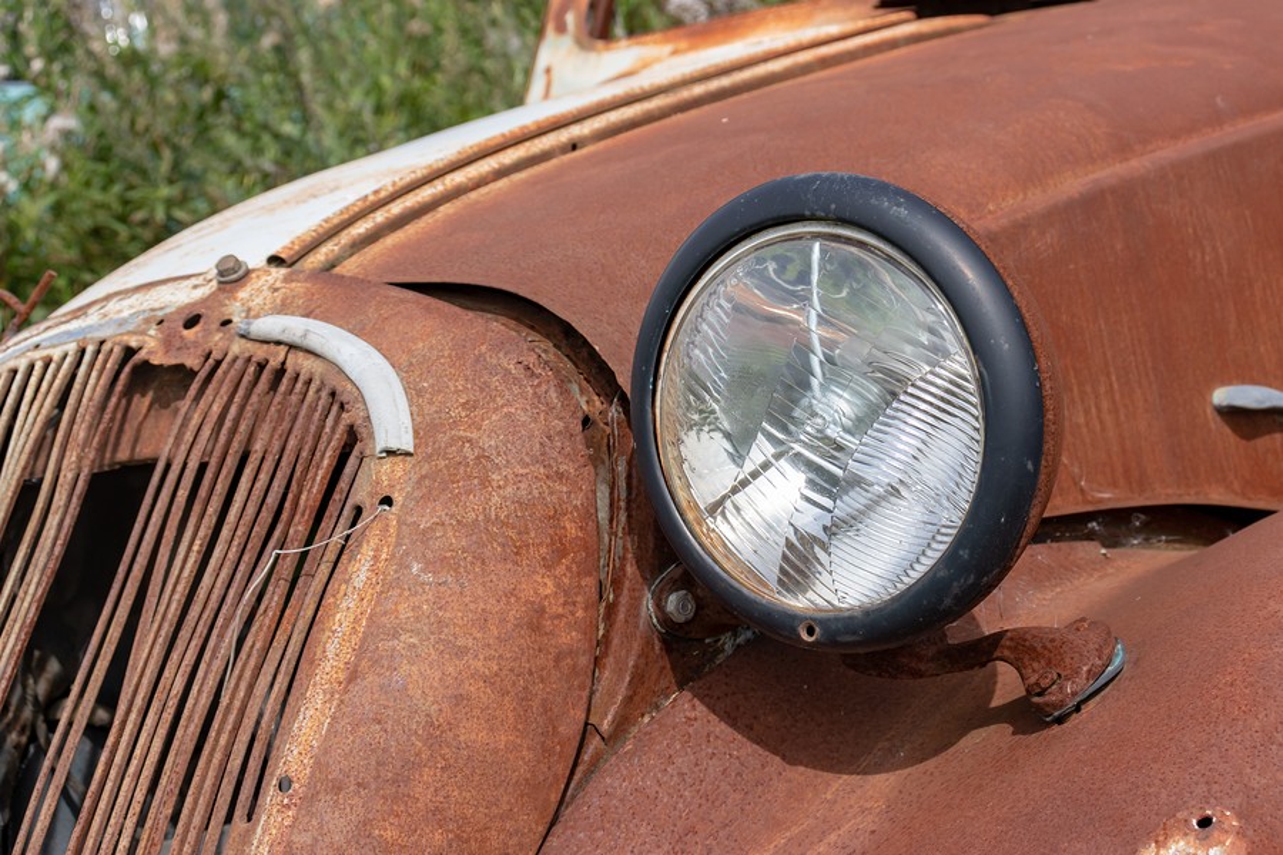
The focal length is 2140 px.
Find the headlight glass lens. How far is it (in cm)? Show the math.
Position in the image: (820, 416)
Endpoints: (791, 225), (846, 607)
Span in the image = √((846 - 791)² + (607 - 225)²) = 386 px
Real span ≈ 16.9 cm
Depth = focal length × real span / span in the image = 2140 × 16.9 / 386 = 93.7 cm
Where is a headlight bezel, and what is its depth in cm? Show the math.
Position in the image: (1000, 403)
Endpoints: (807, 177), (940, 626)
Span in the image = √((940 - 807)² + (626 - 177)²) = 468 px
Real span ≈ 19.9 cm
Depth = focal length × real span / span in the image = 2140 × 19.9 / 468 = 91.0 cm
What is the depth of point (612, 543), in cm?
105.3
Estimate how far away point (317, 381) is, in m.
1.082
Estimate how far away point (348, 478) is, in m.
1.039
